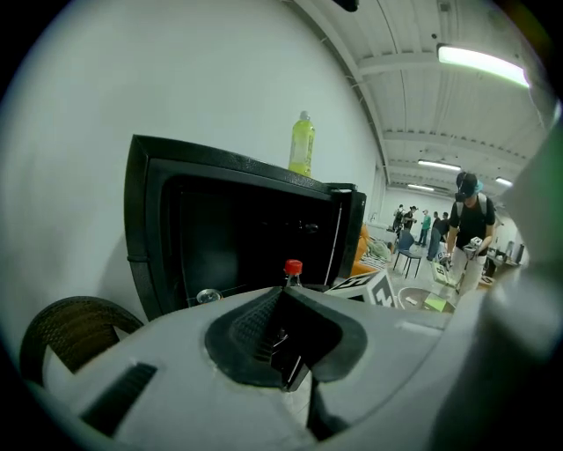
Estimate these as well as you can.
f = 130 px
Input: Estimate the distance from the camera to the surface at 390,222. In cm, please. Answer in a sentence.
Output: The distance from the camera to the surface at 390,222 is 500.5 centimetres.
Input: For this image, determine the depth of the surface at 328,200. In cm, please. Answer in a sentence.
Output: The distance from the camera to the surface at 328,200 is 28.5 centimetres.
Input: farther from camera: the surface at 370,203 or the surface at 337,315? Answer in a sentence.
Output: From the camera's viewpoint, the farther of the surface at 370,203 and the surface at 337,315 is the surface at 370,203.
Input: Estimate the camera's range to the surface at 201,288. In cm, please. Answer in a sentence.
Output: The camera depth at the surface at 201,288 is 41.6 centimetres.
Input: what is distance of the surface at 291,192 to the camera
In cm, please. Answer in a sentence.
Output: The photo places the surface at 291,192 at a depth of 20.2 centimetres.
